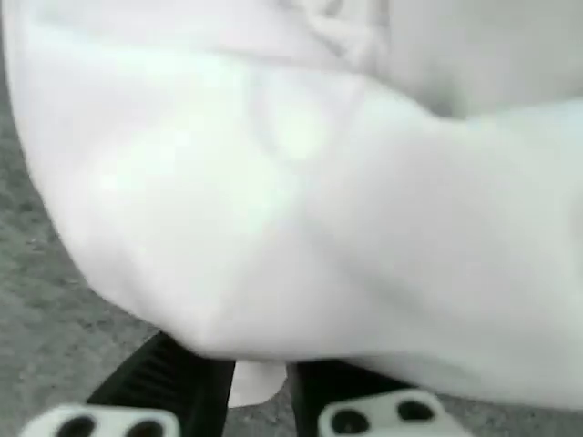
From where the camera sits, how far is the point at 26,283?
0.429 ft

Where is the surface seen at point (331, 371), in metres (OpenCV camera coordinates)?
(0.011, 0.033, 0.088)

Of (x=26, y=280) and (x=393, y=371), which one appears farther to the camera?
(x=26, y=280)

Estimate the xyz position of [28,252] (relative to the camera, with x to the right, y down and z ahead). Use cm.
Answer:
(-7.7, 1.1, 12.7)

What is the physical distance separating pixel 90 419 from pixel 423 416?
5.8 centimetres

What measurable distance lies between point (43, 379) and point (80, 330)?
25 mm

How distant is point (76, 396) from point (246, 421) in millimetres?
61

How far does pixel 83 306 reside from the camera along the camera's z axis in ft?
0.439

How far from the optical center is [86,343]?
0.456 ft

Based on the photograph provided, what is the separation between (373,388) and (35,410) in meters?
0.129

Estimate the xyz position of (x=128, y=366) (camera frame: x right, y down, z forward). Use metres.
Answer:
(-0.032, 0.032, 0.089)

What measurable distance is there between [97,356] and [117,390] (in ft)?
0.221

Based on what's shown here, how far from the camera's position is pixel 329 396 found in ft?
0.265

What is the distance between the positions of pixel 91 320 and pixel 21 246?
0.031 m

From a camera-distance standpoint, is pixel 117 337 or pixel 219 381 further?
pixel 117 337

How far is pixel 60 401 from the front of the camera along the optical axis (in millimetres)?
147

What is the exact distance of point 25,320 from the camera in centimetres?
13.5

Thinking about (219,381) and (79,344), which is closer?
(219,381)

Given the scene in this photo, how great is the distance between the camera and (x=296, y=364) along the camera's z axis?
0.092 m

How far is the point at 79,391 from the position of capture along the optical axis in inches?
5.73

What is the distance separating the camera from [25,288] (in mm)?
131
